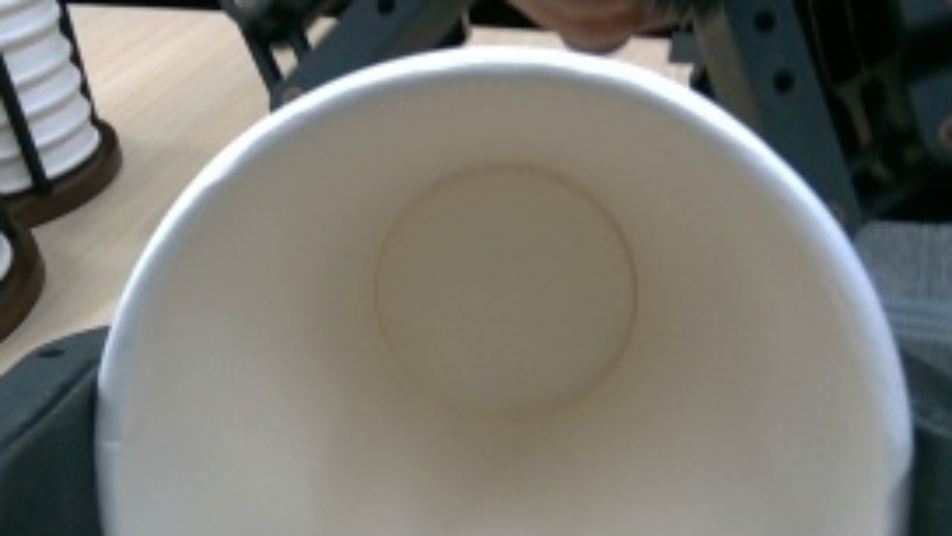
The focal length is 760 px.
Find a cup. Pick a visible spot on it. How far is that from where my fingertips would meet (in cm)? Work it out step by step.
Where the fingertips would meet: at (456, 356), depth ≈ 11.4 cm
Cup: at (505, 394), depth ≈ 14.9 cm
Ahead = object depth − fingertip depth = 14.9 − 11.4 = 3.5 cm
Right of the fingertips ≈ 1.3 cm
Down from the fingertips ≈ 1.0 cm
Distance = √(ahead² + right² + down²) = √(3.5² + 1.3² + 1.0²) = 3.9 cm
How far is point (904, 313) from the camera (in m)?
1.308
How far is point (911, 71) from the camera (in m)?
0.116
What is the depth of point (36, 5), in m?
0.317
